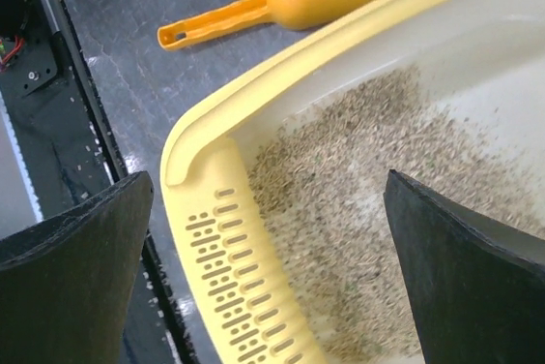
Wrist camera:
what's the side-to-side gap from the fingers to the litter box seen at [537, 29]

For the fingers to line up with the litter box seen at [537, 29], the hand should shift 207 millimetres to the right.

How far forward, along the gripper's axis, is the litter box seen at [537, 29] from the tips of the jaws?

In the pointing direction, the distance still to close between the jaws and the litter box seen at [537, 29] is 179 millimetres.

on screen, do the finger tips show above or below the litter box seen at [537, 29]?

The finger tips appear below the litter box seen at [537, 29] in the photo.

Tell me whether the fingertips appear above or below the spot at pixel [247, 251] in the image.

In the image, the fingertips are above the spot at pixel [247, 251].

